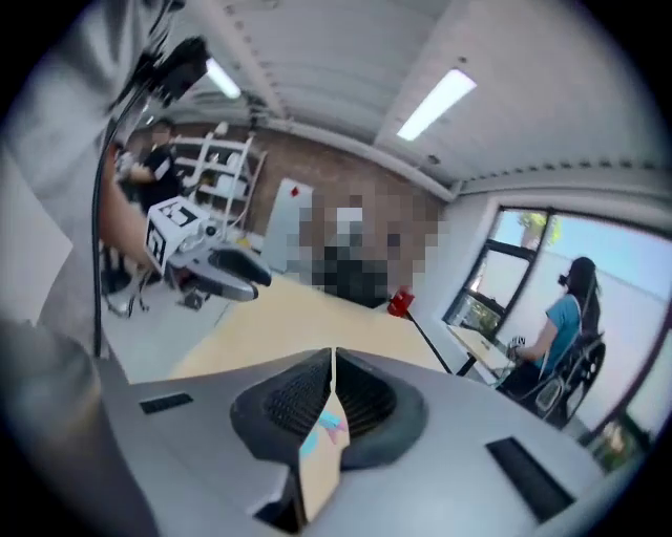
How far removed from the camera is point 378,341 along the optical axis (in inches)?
28.58

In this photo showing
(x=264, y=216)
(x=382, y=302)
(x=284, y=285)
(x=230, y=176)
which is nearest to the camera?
(x=284, y=285)

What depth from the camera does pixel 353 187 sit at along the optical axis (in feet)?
9.364

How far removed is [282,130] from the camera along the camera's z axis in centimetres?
245.8

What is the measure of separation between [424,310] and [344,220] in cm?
231.7

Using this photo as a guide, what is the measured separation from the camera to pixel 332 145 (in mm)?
2503

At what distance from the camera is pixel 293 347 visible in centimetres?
51.5

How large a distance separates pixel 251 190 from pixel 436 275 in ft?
12.917

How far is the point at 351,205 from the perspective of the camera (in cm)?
296.9

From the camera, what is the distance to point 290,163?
8.858 ft

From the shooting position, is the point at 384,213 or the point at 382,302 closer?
the point at 382,302

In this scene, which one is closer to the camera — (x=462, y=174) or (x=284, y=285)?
(x=284, y=285)

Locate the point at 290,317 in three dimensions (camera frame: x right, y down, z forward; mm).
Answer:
(-195, 198, 657)

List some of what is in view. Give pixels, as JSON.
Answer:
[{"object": "bottle", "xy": [328, 421]}]

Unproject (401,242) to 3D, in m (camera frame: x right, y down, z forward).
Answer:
(1.382, -0.599, 3.170)

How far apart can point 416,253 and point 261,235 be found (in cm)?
332.2

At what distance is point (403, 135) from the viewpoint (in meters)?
1.548

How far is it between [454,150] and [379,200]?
157.7 centimetres
